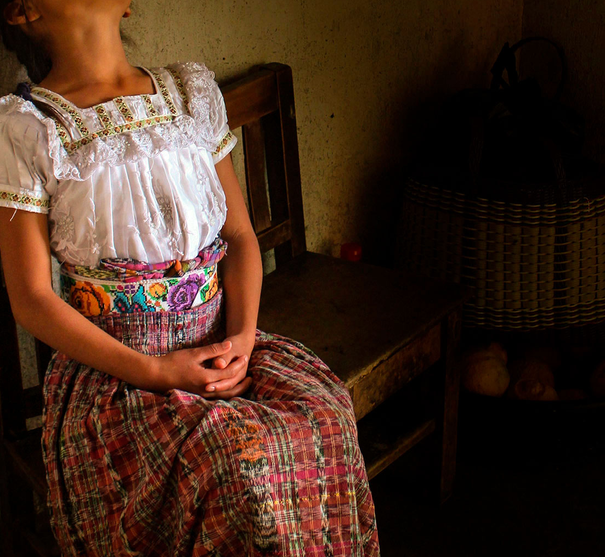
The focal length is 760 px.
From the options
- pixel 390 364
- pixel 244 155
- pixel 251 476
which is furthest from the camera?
pixel 244 155

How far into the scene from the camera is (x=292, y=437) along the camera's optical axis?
3.88 feet

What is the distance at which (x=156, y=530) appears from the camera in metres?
1.17

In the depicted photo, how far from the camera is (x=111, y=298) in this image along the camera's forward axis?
1316 millimetres

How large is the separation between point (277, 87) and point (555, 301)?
1.01 m

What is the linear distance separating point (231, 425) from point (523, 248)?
1235mm

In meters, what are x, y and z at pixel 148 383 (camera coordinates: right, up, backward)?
(-0.25, -0.17, -1.25)

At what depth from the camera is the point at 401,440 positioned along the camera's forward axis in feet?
5.76

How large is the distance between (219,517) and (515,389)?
46.7 inches

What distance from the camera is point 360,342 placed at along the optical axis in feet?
5.13

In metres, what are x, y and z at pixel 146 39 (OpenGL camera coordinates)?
(-0.35, 0.53, -1.65)

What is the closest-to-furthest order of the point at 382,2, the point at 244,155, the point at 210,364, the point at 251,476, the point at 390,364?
the point at 251,476 < the point at 210,364 < the point at 390,364 < the point at 244,155 < the point at 382,2

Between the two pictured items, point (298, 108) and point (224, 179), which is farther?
point (298, 108)

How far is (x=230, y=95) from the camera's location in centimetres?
173

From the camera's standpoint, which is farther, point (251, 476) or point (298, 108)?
point (298, 108)

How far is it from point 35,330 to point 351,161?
1.26 metres

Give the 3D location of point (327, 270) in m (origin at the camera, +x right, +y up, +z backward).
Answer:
(0.06, 0.02, -1.90)

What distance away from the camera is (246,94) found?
177 cm

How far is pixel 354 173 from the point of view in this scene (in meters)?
2.30

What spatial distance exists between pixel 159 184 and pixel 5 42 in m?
0.43

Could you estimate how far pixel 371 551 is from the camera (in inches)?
51.4

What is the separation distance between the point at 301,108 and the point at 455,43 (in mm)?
753

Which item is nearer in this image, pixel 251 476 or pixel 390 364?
pixel 251 476
